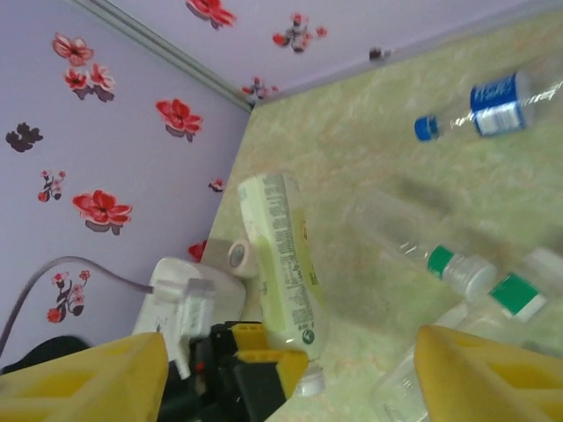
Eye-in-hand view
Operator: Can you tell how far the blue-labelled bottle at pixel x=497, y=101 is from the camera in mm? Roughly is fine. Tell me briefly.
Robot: Close to 330 mm.
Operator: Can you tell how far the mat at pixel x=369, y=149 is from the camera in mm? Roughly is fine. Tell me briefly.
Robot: Close to 515 mm.
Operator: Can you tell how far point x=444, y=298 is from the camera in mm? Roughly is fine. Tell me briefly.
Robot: Close to 362 mm.
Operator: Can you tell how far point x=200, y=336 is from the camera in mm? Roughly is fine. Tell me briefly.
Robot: Close to 294 mm.
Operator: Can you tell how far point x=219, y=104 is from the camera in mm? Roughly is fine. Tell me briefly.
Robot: Close to 869 mm.
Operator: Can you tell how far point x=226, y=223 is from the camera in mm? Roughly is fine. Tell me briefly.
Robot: Close to 756 mm.
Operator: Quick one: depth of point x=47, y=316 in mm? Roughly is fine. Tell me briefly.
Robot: Close to 676 mm.
